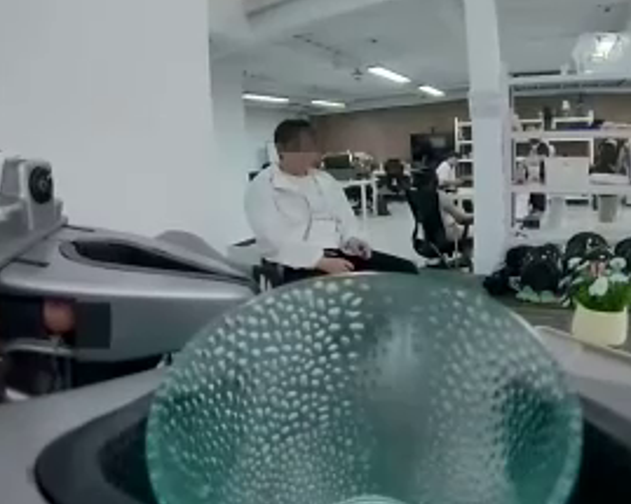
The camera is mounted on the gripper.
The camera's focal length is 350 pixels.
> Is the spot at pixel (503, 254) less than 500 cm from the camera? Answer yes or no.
yes
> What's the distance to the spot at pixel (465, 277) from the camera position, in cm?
roughly 270.9 cm
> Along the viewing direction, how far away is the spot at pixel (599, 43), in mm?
roughly 1770 mm
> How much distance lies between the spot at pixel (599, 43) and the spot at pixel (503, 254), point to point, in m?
roughly 1.759 m
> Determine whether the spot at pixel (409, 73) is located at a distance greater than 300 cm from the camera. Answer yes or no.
yes
